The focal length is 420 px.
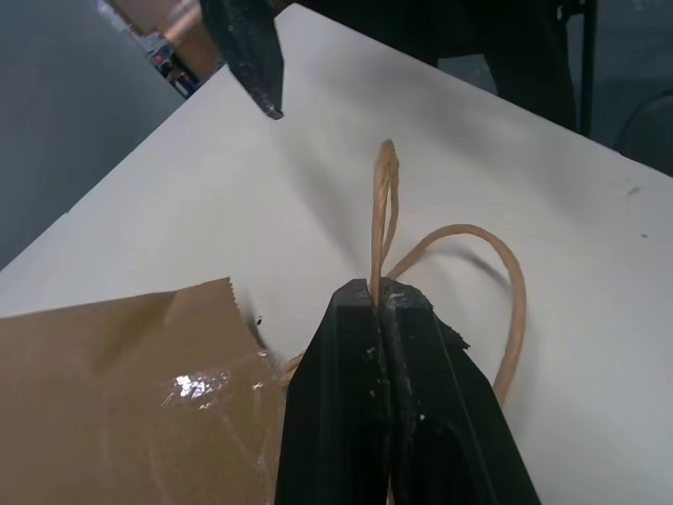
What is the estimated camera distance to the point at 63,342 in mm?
167

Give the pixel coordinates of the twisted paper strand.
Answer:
[381, 226]

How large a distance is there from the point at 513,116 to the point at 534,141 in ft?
0.07

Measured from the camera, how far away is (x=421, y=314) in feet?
0.24

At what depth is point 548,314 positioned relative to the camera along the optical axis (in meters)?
0.12

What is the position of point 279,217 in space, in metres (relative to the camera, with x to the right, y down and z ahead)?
(-0.033, -0.022, 0.242)

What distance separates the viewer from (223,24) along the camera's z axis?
0.12 meters

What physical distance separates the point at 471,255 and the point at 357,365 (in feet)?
0.33

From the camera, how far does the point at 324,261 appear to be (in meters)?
0.20

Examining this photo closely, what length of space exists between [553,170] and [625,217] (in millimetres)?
33

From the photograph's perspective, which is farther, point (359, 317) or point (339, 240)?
point (339, 240)

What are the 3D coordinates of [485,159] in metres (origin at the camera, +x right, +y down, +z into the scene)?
(0.064, -0.041, 0.178)

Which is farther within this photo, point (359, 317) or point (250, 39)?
point (250, 39)

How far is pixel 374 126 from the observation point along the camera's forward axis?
0.794 ft

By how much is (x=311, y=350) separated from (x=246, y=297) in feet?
0.49

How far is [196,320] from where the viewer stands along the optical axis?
0.572 feet

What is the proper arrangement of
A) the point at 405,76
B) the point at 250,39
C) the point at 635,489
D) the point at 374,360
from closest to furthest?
1. the point at 374,360
2. the point at 635,489
3. the point at 250,39
4. the point at 405,76

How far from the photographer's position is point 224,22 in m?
0.12
